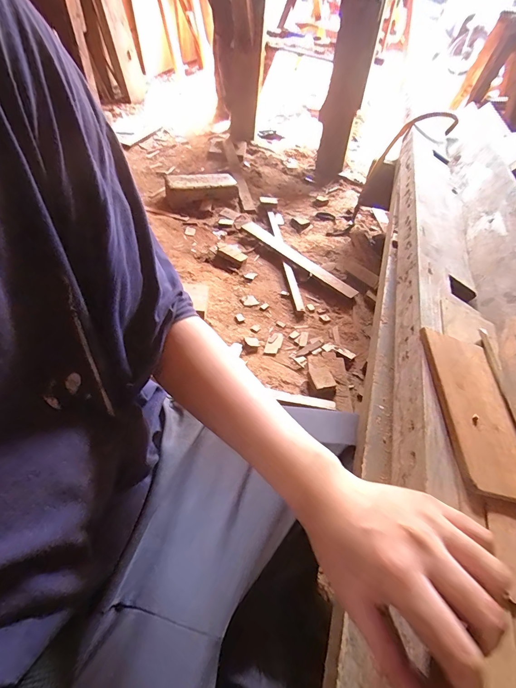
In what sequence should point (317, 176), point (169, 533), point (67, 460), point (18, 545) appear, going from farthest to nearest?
point (317, 176)
point (169, 533)
point (67, 460)
point (18, 545)

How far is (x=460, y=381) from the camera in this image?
1.366 ft

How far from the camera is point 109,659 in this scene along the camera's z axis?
0.313 m

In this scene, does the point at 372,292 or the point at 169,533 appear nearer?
the point at 169,533

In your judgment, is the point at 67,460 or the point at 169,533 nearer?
the point at 67,460

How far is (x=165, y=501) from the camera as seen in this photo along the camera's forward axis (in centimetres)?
39.4

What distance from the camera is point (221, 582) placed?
1.209ft

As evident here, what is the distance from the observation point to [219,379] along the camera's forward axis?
33.2 cm

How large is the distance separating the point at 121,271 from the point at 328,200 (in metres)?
1.354

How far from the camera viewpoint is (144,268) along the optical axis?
1.070ft

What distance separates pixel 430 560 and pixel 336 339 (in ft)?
2.456

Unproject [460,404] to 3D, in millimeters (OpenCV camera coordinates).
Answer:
(234, 69, 395)

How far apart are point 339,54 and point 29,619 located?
6.862 ft

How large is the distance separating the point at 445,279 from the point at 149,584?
1.970ft

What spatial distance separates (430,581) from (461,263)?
61.1 cm

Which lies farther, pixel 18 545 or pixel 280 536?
pixel 280 536

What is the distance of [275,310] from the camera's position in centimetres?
100.2

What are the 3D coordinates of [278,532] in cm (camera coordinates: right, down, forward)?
(2.4, 21.7, 39.2)

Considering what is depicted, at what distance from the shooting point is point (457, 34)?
940mm

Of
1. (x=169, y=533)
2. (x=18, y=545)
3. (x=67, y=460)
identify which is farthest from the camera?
(x=169, y=533)

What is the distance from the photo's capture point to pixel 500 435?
15.53 inches

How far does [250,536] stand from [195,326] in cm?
24.8

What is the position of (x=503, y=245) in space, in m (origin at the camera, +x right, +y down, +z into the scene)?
(0.462, -0.185, 0.645)
